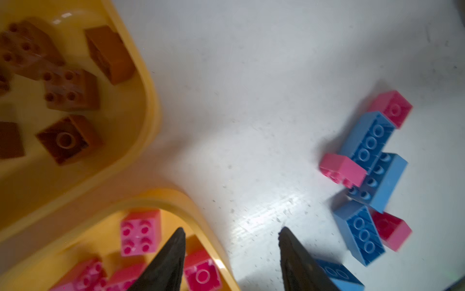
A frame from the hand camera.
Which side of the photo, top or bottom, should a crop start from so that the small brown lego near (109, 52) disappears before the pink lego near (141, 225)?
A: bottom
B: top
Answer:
B
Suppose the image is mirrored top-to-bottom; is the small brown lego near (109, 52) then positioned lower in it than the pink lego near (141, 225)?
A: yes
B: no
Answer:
A
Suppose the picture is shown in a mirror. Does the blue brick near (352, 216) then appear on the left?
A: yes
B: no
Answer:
A
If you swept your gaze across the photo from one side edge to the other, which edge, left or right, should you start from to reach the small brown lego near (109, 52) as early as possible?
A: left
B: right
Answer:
A
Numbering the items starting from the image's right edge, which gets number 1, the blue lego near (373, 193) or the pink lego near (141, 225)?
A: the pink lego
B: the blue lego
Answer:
B
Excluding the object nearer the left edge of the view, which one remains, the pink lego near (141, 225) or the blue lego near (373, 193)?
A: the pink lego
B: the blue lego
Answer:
B
